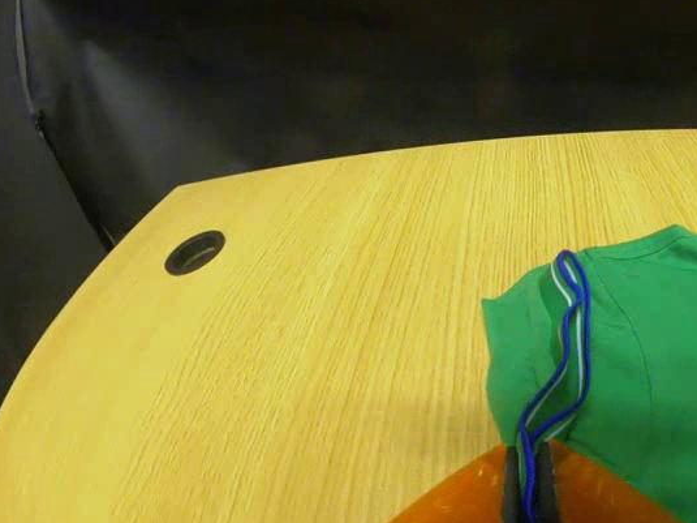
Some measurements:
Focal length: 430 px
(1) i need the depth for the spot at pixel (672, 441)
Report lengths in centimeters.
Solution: 9.6 centimetres
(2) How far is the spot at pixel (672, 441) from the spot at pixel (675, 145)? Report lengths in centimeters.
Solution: 23.8 centimetres
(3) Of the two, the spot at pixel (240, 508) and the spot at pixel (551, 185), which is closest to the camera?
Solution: The spot at pixel (240, 508)
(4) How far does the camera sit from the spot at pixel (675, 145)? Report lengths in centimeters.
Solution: 21.4 centimetres
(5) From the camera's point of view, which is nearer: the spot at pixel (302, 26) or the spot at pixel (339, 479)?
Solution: The spot at pixel (339, 479)
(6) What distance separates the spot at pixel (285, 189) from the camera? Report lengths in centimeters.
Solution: 32.5 centimetres
